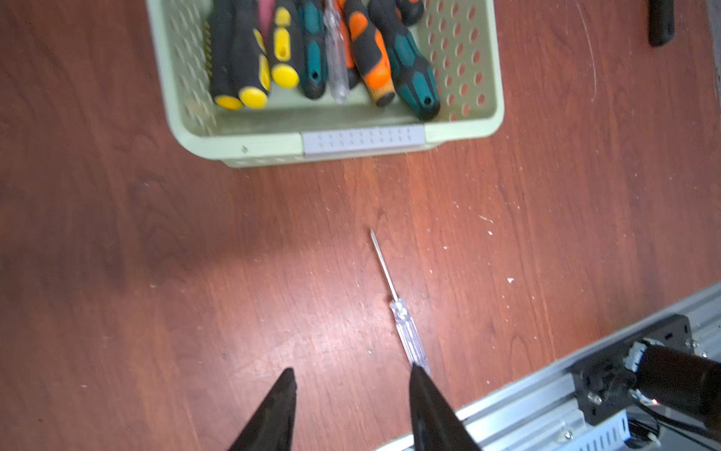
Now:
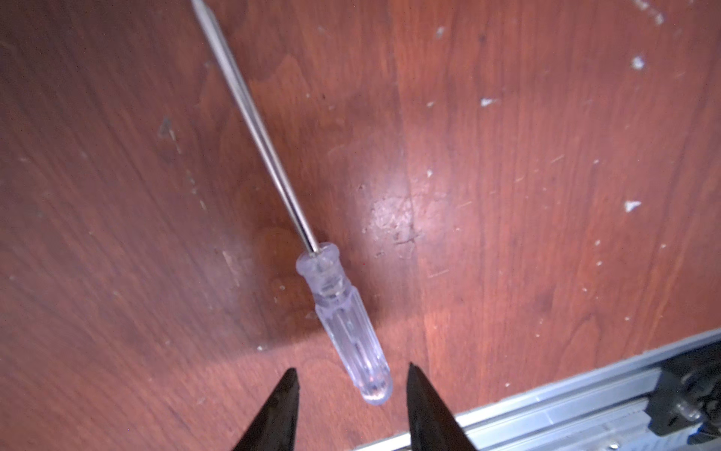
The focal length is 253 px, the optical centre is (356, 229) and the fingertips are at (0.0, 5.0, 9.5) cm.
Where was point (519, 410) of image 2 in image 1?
[501, 403]
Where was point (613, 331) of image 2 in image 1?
[532, 345]
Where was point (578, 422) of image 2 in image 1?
[541, 417]
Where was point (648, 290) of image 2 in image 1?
[538, 321]
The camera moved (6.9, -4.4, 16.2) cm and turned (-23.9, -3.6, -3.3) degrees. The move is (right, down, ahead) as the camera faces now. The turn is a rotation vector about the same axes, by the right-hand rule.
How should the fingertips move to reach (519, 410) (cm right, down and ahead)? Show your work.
In image 1: (501, 403)
Lens distortion: small
Corrected for the turn = (501, 403) rotated by (23.9, 3.6, 3.3) degrees = (490, 286)
Parallax in y = 286 - 410 = -124 px
Pixels from centre = 286 - 229 = 57 px
Depth = (focal length · move down - pixels from centre · move ahead) / parallax = (253 · (-4.4) - 57 · 16.2) / (-124) = (-1113.2 - 923.4) / (-124) = -2036.6 / (-124) = 16.4 cm
Right of the camera ≈ 10.7 cm
Down from the camera ≈ 11.0 cm
Offset = (right, down, depth) - fingertips = (10.7, 11.0, 16.4) - (0.0, 5.0, 9.5) = (10.7, 6.0, 6.9) cm
Between the fingers? no
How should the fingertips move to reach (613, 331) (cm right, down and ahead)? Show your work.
In image 1: (532, 345)
Lens distortion: small
Corrected for the turn = (532, 345) rotated by (23.9, 3.6, 3.3) degrees = (533, 244)
Parallax in y = 244 - 331 = -87 px
Pixels from centre = 244 - 229 = 15 px
Depth = (focal length · move down - pixels from centre · move ahead) / parallax = (253 · (-4.4) - 15 · 16.2) / (-87) = (-1113.2 - 243) / (-87) = -1356.2 / (-87) = 15.6 cm
Right of the camera ≈ 16.0 cm
Down from the camera ≈ 5.9 cm
Offset = (right, down, depth) - fingertips = (16.0, 5.9, 15.6) - (0.0, 5.0, 9.5) = (16.0, 0.9, 6.1) cm
Between the fingers? no
